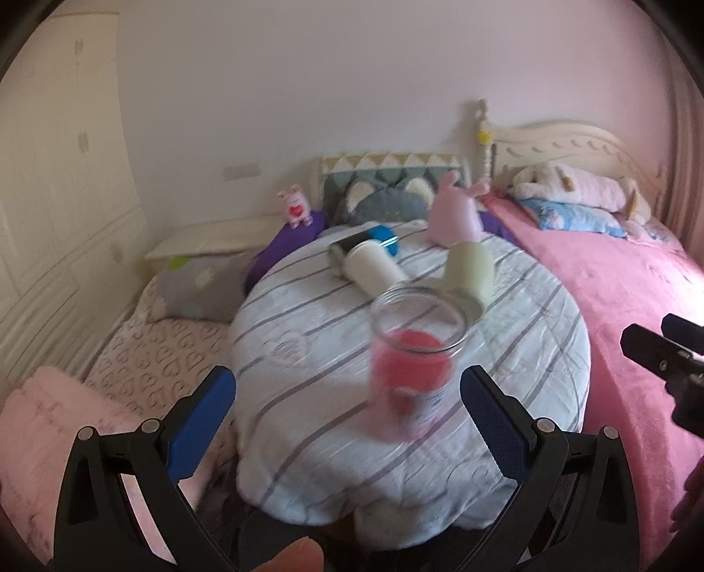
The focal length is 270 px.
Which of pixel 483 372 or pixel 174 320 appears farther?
pixel 174 320

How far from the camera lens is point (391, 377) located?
175 millimetres

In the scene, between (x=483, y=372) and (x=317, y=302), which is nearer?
(x=483, y=372)

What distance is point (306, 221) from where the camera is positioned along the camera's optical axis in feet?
3.48

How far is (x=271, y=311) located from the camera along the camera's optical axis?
0.40m

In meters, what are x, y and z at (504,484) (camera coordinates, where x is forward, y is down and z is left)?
(0.189, 0.201, -0.162)

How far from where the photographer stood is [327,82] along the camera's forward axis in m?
1.05

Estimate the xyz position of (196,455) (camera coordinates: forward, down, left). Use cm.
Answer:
(6.9, 5.7, 5.1)

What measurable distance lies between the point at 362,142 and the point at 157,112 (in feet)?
4.49

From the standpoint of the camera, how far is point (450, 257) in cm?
37.0

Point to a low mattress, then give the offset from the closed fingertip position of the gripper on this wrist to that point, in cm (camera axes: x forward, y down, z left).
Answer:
(153,351), offset (78.8, 23.0, 81.9)

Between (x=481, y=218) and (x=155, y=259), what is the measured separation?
5.669 feet

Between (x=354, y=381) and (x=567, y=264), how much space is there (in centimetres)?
85.0

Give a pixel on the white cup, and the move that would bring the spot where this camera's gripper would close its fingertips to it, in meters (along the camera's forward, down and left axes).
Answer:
[374, 269], offset (0.246, -0.063, -0.039)

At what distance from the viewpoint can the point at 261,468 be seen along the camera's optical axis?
25.7cm

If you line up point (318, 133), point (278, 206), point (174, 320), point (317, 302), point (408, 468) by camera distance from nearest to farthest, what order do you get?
point (408, 468) < point (317, 302) < point (174, 320) < point (318, 133) < point (278, 206)

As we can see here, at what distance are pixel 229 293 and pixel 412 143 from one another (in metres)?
1.11

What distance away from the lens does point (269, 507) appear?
0.27 metres

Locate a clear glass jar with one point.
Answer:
(413,360)

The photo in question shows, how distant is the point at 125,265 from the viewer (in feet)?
4.70

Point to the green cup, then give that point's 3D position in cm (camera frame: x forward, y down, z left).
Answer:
(468, 273), at (33.0, -2.2, -16.0)
